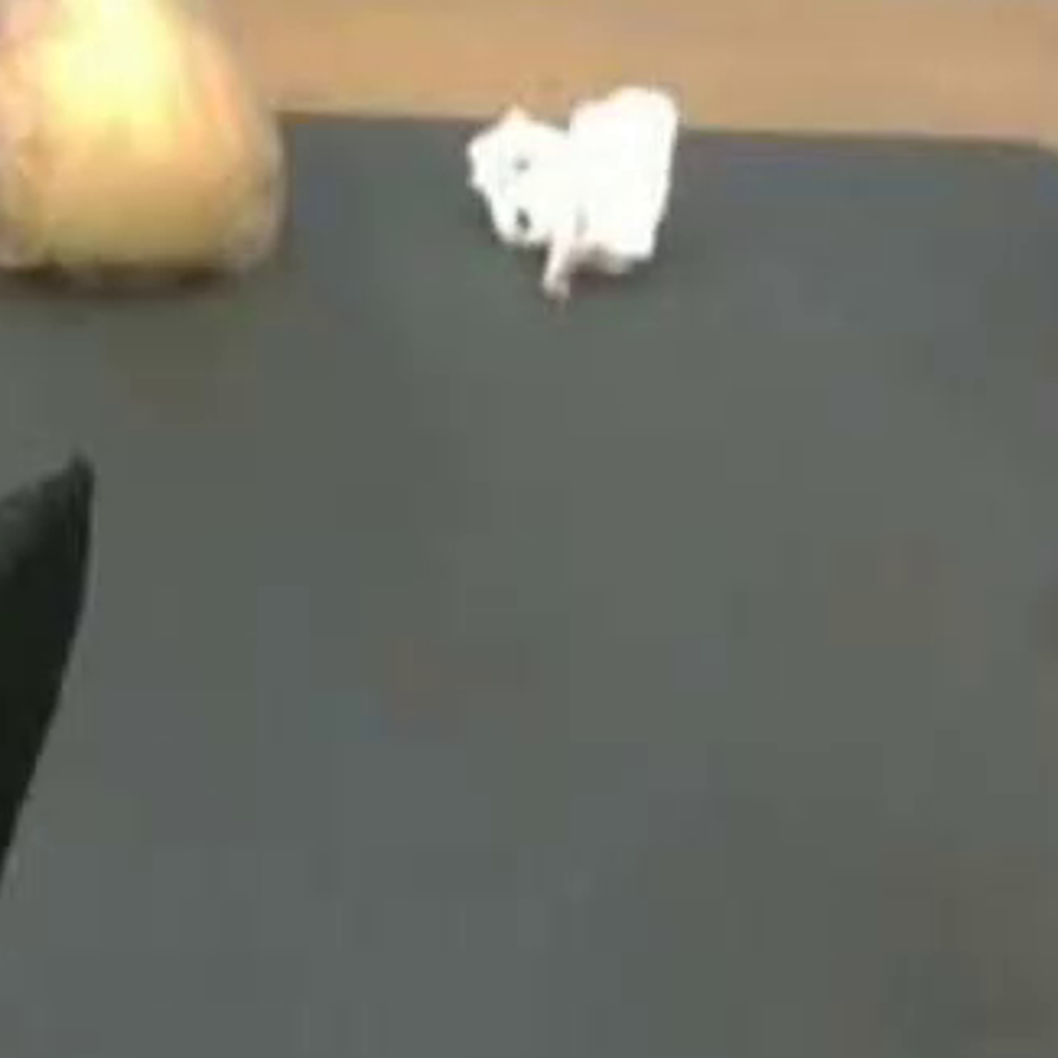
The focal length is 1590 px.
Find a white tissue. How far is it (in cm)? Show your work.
Location: (574, 196)
Endpoints: (490, 212), (672, 176)
Apparent size = sqrt((672 - 490)^2 + (212 - 176)^2) = 186 px
True size: about 5.4 cm
Depth = focal length * true size / apparent size = 1590 * 5.4 / 186 = 46.2 cm
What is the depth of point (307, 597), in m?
0.31
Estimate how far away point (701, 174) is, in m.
0.54
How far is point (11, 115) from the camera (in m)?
0.38
